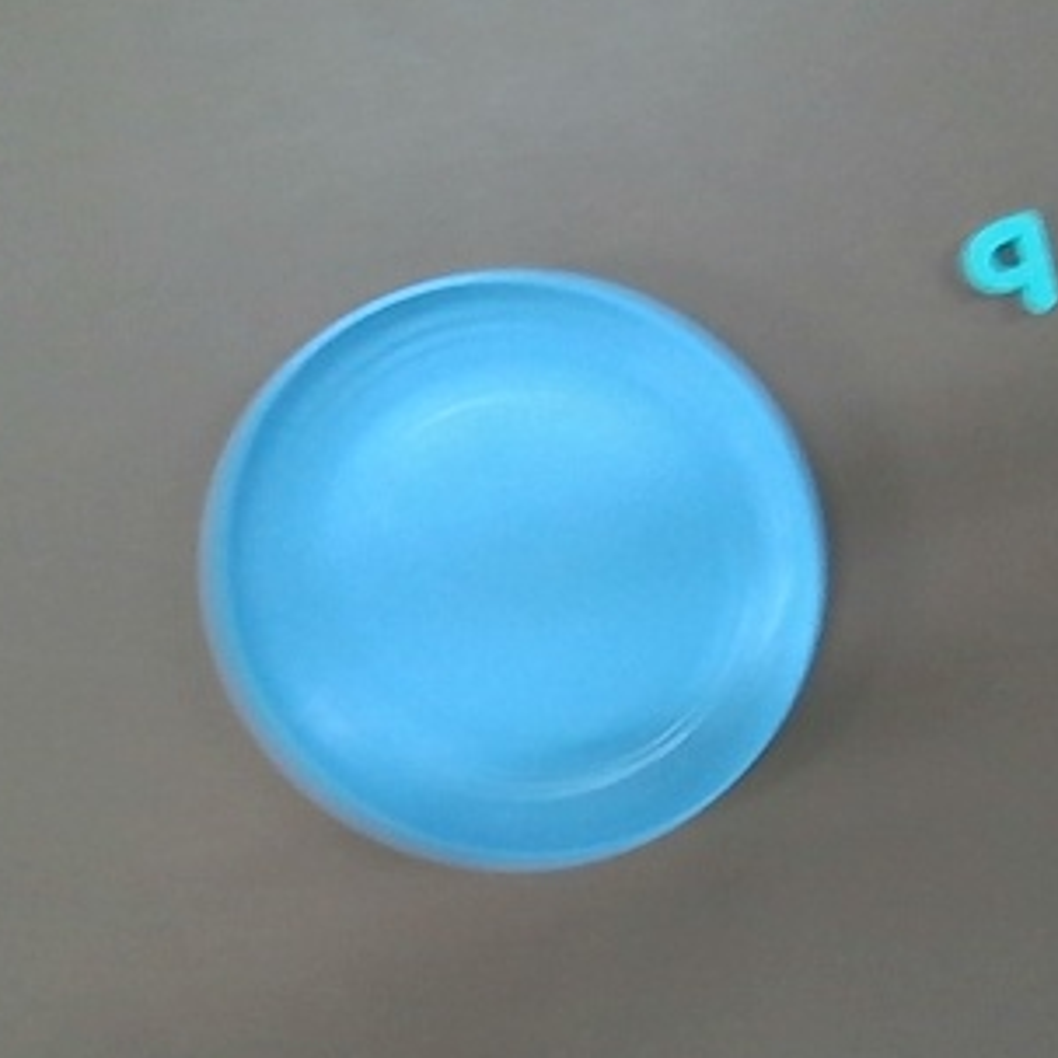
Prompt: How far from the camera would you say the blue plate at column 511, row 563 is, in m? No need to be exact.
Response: 0.45 meters.

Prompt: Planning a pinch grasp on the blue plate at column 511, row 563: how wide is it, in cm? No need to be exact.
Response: 20 centimeters.

